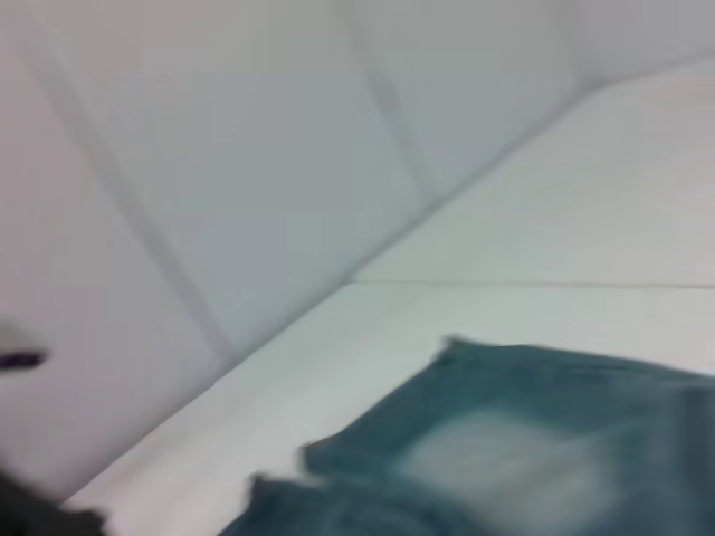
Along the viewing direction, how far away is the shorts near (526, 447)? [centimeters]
about 43.9 centimeters

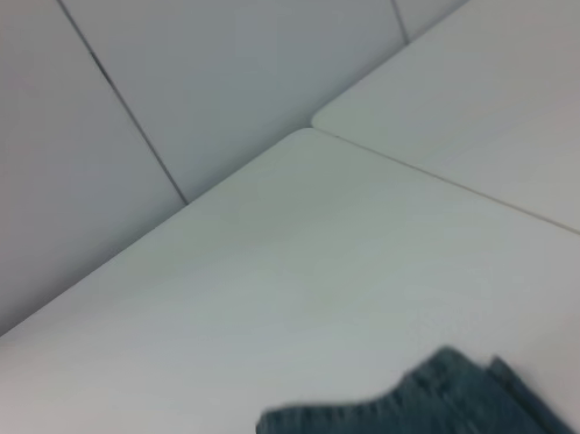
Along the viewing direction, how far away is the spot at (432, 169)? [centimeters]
about 75.2 centimeters

